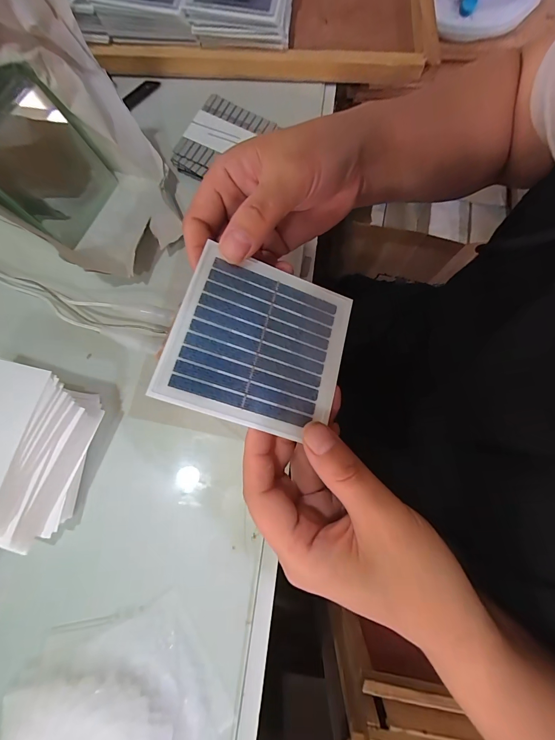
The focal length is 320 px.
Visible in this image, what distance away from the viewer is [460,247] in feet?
2.257

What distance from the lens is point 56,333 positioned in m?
0.292

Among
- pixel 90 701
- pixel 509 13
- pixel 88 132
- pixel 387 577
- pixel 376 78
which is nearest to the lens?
pixel 387 577

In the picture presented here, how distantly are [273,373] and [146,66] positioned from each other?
412mm

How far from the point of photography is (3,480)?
197 mm

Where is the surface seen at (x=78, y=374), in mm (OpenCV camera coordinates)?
(-175, 4, 281)

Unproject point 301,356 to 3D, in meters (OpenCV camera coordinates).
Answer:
(0.013, -0.008, 0.187)

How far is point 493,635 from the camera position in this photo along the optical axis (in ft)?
0.510

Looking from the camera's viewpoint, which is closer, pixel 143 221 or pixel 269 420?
pixel 269 420

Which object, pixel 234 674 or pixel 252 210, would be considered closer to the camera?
pixel 252 210

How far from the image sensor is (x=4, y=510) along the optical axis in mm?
202

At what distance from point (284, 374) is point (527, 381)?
12.7 centimetres

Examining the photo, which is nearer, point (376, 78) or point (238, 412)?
point (238, 412)

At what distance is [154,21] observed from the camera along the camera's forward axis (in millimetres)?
326

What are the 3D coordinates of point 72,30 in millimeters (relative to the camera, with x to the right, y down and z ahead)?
(-159, -264, 244)

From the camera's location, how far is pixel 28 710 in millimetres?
211

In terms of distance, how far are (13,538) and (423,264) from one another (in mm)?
835

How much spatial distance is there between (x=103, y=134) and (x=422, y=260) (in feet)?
2.207

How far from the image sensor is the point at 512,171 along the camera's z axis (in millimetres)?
296

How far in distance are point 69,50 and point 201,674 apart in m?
0.479

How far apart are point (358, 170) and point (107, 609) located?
0.349 metres

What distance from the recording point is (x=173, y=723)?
0.209 metres

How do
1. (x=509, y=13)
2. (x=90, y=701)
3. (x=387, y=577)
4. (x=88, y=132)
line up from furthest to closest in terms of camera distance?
1. (x=509, y=13)
2. (x=88, y=132)
3. (x=90, y=701)
4. (x=387, y=577)
